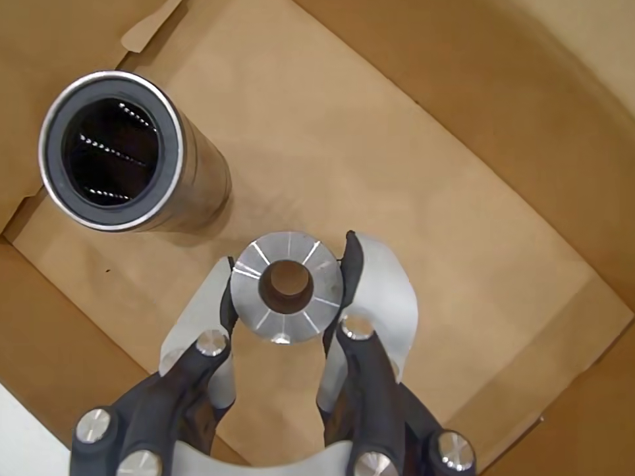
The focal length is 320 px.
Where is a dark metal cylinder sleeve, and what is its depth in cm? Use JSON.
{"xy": [122, 162], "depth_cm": 11.5}
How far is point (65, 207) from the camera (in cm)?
10.0
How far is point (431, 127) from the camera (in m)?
0.145
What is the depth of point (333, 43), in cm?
14.6
